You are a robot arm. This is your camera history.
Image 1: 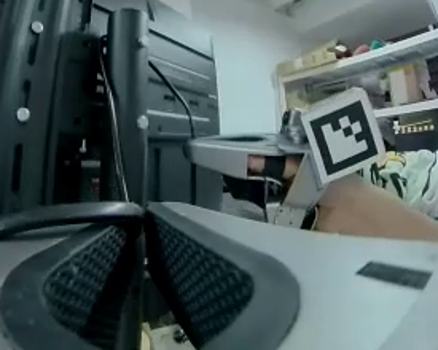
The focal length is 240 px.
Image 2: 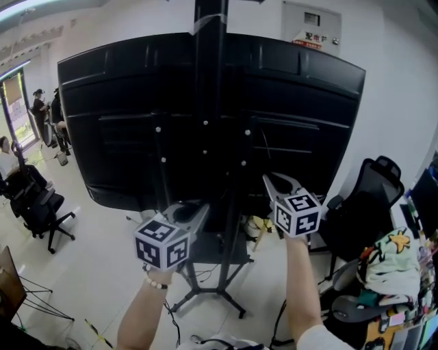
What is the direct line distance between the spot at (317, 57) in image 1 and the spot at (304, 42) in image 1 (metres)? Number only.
1.26
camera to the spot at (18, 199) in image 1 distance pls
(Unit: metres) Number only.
0.17
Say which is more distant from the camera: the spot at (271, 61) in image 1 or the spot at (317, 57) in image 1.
spot at (271, 61) in image 1
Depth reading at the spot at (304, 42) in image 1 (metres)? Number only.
3.00
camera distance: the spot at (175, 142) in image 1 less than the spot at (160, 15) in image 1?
Yes.
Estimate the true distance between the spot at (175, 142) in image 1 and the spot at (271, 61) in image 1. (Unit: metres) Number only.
2.40
